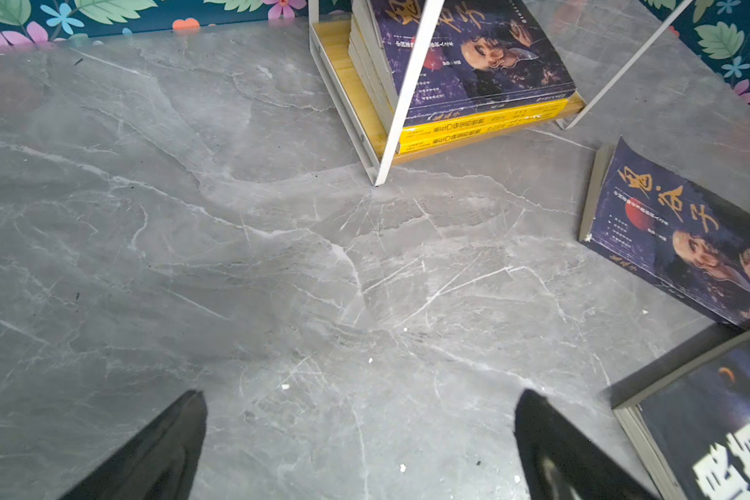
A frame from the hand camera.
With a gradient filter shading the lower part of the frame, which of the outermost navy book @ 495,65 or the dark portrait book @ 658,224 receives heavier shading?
the dark portrait book
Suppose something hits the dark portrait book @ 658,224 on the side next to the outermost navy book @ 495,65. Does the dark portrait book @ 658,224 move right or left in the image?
right
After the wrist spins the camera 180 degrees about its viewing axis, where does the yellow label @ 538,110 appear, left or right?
left
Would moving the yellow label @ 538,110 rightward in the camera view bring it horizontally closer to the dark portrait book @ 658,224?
yes
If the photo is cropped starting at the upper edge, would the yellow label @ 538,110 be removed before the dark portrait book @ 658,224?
yes
